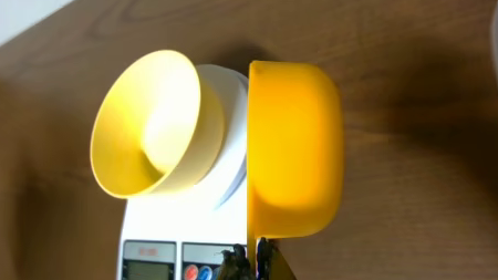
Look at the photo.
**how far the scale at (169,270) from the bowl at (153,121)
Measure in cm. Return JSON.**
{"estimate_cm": 13.0}

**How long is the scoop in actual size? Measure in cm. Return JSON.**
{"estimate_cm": 5.2}

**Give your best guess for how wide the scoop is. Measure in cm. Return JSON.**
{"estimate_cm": 2.8}

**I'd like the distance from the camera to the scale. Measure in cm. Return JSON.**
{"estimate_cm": 29.6}

